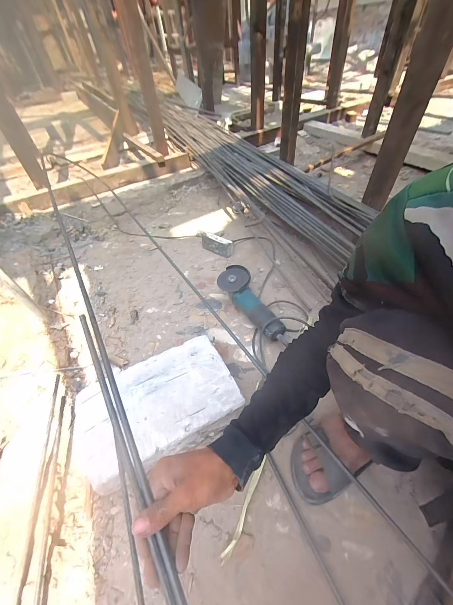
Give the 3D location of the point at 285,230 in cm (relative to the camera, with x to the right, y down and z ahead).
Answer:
(24.8, -30.2, 103.9)

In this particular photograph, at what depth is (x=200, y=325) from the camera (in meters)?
0.761

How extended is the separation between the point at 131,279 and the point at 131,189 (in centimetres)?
65.2

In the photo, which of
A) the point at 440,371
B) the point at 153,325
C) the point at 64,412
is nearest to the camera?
the point at 440,371

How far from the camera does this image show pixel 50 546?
41.8 cm

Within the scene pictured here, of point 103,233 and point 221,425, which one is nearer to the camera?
point 221,425

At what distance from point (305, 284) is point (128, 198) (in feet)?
3.296

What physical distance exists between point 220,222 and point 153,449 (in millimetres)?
939

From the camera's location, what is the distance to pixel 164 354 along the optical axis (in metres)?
0.582

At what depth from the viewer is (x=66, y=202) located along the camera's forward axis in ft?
4.164

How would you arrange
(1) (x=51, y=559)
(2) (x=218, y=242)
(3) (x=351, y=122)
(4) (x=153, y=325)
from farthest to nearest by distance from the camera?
(3) (x=351, y=122)
(2) (x=218, y=242)
(4) (x=153, y=325)
(1) (x=51, y=559)

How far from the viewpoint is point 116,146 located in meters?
1.754

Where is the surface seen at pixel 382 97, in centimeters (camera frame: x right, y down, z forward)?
(84.3, -110.4, 133.0)

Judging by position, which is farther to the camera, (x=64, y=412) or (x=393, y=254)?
(x=64, y=412)

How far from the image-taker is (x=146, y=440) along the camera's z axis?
0.460 m

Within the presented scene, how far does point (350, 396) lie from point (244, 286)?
0.544 m

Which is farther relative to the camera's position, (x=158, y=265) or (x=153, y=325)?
(x=158, y=265)

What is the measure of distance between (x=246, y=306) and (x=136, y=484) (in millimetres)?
512

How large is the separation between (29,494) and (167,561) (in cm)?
41.4

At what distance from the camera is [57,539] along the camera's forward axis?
431 millimetres

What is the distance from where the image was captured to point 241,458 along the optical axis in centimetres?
29.4

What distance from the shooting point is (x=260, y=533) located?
43.9 cm

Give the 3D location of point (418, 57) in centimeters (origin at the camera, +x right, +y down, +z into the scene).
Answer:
(49.7, -63.3, 63.9)
